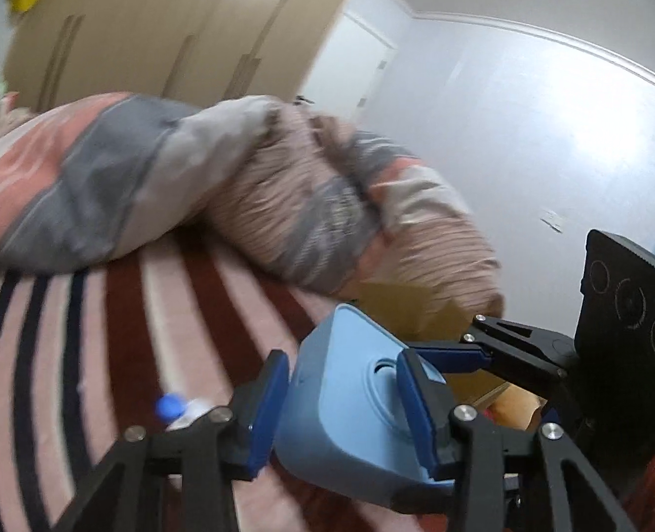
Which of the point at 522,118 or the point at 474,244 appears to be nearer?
the point at 474,244

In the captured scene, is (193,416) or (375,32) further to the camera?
(375,32)

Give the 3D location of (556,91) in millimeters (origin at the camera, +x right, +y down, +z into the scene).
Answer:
(1653, -1319, 1466)

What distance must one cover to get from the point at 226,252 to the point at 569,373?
2.086 feet

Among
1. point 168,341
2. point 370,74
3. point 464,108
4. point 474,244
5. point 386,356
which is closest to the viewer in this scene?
point 386,356

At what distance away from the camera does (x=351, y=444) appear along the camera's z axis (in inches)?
3.32

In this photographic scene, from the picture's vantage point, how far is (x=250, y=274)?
607 mm

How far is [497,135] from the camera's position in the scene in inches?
72.99

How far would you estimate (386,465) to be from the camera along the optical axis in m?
0.08

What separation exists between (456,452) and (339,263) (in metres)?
0.54

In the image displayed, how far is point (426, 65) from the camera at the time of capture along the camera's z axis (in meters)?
2.30

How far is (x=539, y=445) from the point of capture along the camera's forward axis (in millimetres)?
58

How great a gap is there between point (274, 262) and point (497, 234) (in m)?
1.82

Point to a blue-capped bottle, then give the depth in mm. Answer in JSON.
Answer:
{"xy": [171, 408], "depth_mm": 274}

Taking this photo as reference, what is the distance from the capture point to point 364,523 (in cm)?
24.4

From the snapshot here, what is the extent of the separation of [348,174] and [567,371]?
25.36 inches

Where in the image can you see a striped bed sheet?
(72, 339)

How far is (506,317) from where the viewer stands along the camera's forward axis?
5.858 ft

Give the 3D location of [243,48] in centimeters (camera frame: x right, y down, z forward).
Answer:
(-56.5, -141.9, 154.2)
